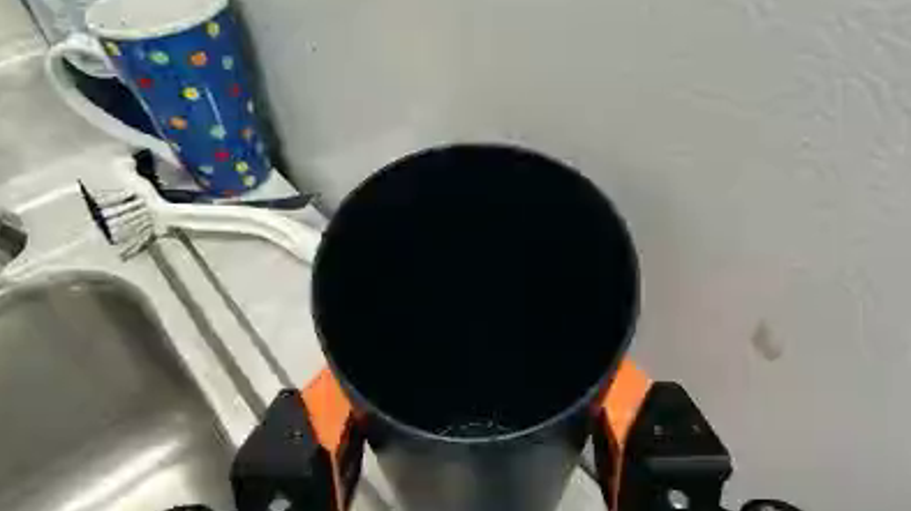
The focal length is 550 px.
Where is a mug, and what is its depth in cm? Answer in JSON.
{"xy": [165, 33], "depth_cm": 33.4}
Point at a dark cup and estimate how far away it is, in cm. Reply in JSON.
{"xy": [475, 273], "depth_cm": 18.9}
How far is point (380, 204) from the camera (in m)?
0.157
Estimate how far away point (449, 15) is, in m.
0.201
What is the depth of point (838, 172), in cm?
12.1
